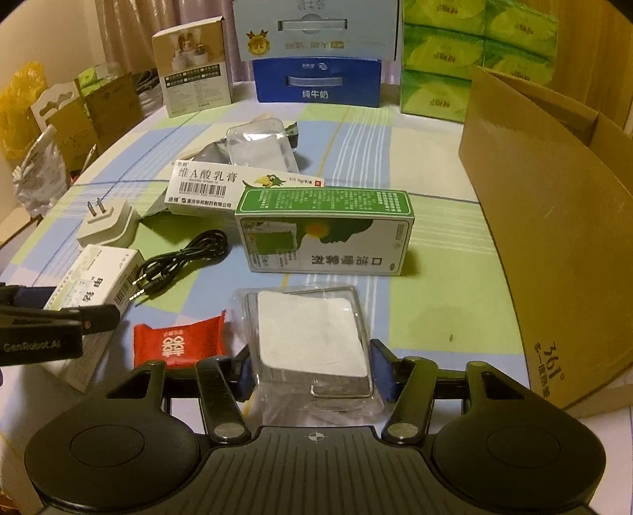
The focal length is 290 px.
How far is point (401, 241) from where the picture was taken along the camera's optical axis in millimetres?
186

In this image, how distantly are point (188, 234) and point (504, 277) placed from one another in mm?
275

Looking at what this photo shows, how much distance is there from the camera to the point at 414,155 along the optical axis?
0.329 meters

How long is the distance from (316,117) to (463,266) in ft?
1.080

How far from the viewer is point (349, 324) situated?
0.136m

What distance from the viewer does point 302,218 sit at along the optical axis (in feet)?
0.586

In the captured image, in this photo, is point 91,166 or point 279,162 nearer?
point 279,162

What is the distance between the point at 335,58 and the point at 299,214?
0.380m

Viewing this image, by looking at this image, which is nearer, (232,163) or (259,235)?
(259,235)

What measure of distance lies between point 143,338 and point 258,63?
1.578 ft

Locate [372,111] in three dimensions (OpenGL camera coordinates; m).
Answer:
(0.095, 0.270, -0.430)

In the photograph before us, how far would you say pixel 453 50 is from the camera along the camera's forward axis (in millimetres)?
315

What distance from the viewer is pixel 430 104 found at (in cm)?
39.7

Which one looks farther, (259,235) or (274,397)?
(259,235)

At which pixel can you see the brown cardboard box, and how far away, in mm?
(554, 245), 134 mm

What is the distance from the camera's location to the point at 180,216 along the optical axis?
268 millimetres

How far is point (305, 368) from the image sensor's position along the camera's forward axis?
0.393ft

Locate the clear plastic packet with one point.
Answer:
(313,341)

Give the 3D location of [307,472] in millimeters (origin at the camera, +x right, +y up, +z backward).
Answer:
(-1, -36, -46)
